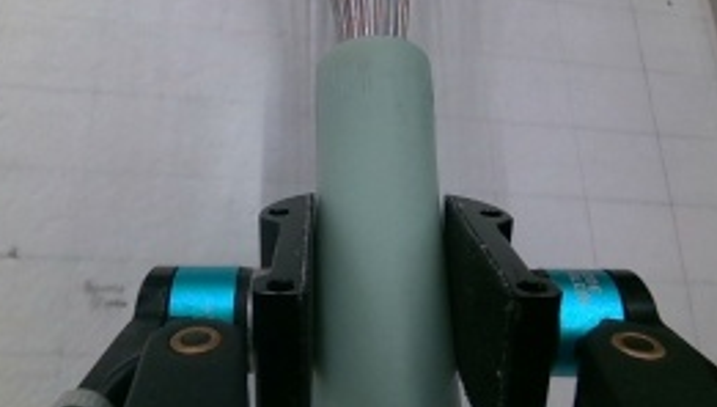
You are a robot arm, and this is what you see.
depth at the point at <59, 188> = 12.4 centimetres
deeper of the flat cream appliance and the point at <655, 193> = not found
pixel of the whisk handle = <377, 301>
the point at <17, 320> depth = 11.3 centimetres
